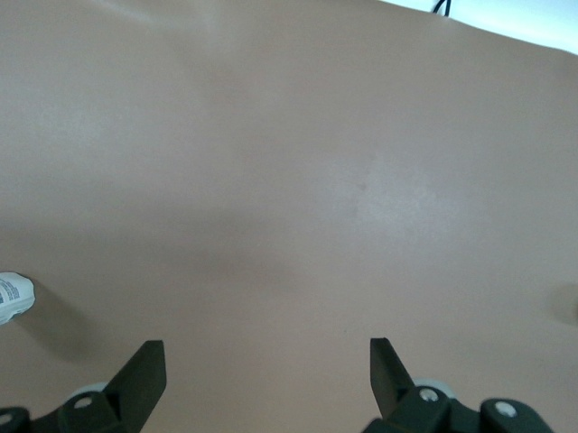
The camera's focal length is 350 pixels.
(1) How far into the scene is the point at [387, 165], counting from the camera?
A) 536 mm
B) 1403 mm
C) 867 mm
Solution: A
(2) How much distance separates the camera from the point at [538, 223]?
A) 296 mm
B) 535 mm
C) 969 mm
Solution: B
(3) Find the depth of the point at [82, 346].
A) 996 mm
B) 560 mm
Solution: B
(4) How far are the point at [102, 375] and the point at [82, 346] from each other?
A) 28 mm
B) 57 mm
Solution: B
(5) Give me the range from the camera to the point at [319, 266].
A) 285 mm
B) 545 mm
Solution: B
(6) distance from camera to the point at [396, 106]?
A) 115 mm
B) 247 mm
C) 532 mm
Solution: C
